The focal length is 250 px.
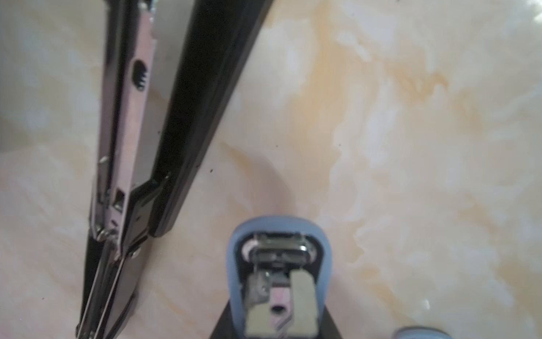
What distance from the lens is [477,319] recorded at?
0.113 meters

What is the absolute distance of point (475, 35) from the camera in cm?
7.0

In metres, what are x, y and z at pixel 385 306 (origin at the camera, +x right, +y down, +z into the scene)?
(0.058, 0.065, 0.125)

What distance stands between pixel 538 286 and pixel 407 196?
63 mm

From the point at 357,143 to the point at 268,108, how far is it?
0.037 metres

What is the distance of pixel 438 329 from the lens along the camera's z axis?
0.122 metres

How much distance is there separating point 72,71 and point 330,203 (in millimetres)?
133

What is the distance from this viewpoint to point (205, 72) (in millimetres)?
88

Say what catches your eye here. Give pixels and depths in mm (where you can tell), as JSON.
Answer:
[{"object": "black stapler", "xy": [130, 136], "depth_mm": 86}, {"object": "light-blue stapler", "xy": [278, 249]}]

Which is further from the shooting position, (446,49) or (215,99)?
(215,99)

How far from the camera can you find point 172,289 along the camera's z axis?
6.82 inches

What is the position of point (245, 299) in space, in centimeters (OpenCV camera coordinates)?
(-0.6, 3.1, 6.3)

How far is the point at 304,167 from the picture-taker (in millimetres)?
103

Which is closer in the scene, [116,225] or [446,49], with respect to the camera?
[446,49]

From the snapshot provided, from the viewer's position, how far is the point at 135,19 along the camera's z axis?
0.213 feet

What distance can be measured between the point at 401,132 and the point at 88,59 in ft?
0.443

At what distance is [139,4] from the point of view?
0.205 ft

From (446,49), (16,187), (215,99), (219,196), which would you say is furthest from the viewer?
(16,187)
